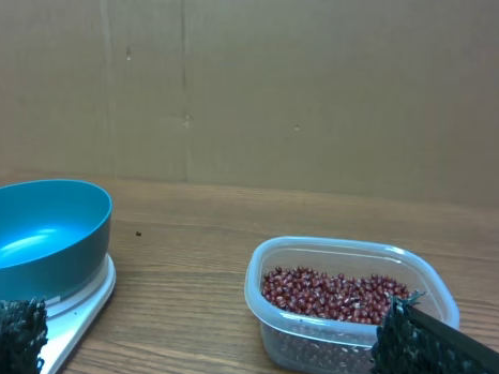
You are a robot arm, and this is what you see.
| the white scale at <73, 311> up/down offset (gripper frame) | down by 6 inches |
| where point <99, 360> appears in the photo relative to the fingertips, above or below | below |
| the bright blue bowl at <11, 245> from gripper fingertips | 14 inches |
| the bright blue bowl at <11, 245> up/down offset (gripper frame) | down by 6 inches |
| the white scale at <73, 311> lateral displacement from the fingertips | left by 5 inches |
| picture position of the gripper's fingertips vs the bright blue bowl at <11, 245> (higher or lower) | lower |
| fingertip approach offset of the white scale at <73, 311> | 7 inches |
